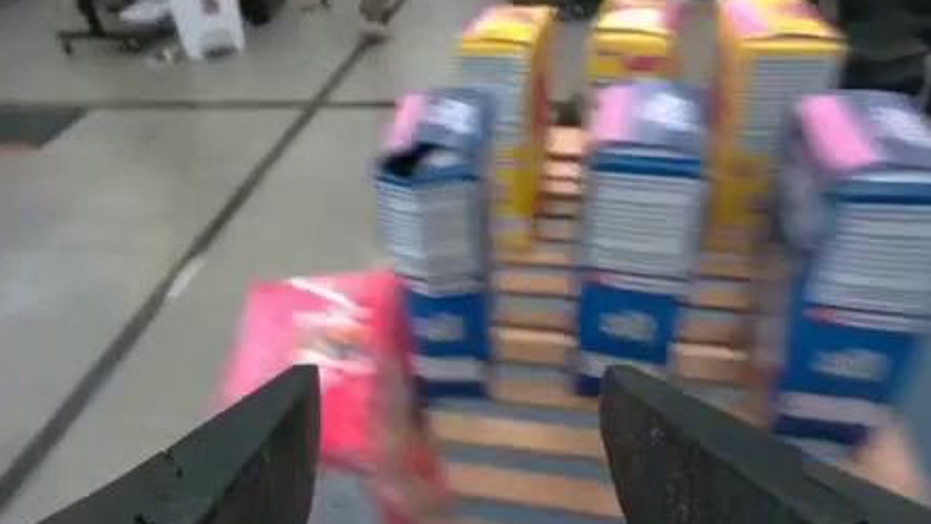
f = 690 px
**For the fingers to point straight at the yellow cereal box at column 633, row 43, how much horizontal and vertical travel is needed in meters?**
right 0.103, up 0.047

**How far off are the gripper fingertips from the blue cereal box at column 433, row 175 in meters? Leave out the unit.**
0.147

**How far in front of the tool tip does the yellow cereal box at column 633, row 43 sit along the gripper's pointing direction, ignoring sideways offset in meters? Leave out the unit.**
0.257

